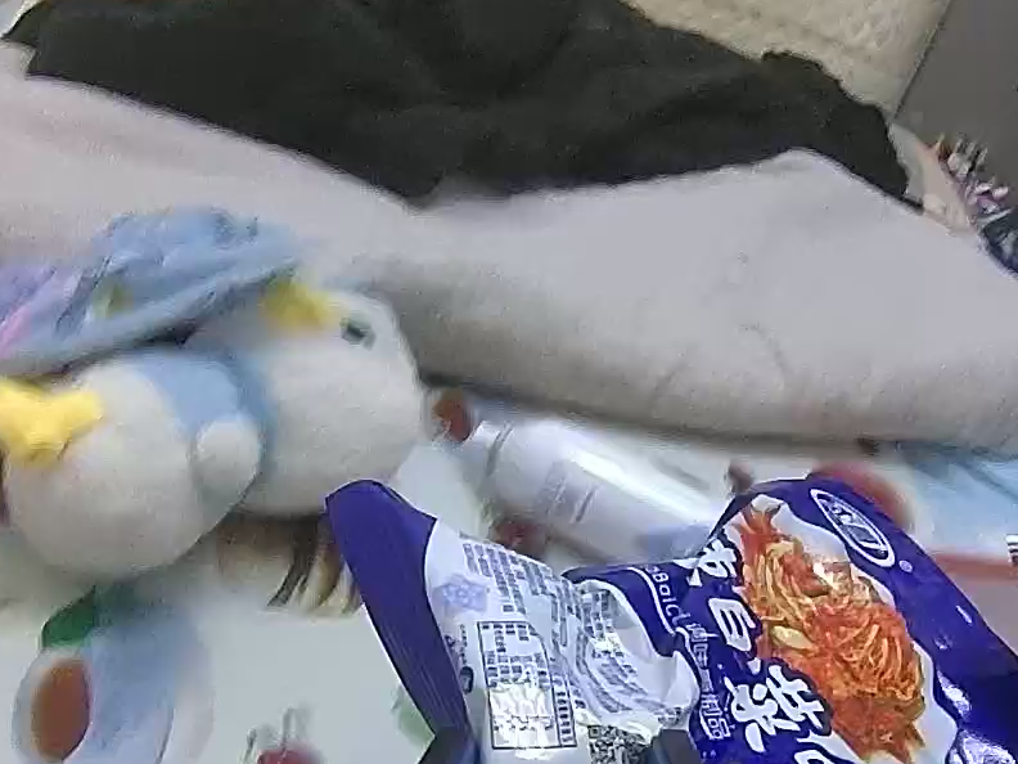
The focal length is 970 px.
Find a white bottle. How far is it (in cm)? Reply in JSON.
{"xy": [612, 502], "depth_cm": 52.2}
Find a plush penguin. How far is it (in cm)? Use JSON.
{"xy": [291, 396], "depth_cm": 43.5}
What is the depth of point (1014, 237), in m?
1.95
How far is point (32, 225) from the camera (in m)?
0.51
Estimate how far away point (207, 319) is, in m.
0.42
